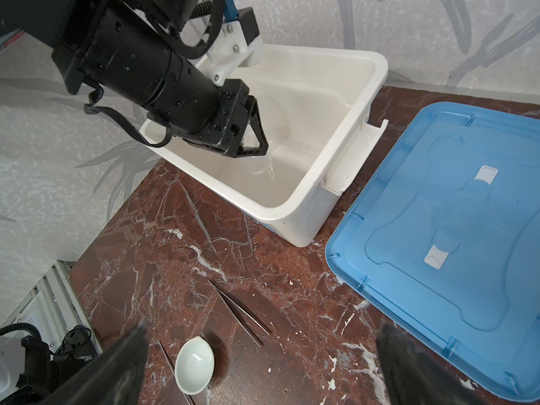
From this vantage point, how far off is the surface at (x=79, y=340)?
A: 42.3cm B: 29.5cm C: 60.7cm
A
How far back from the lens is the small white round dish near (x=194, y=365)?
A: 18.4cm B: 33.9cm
B
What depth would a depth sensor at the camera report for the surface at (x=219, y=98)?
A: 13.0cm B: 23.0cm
B
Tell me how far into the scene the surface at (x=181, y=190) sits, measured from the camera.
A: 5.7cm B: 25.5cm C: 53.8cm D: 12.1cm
C
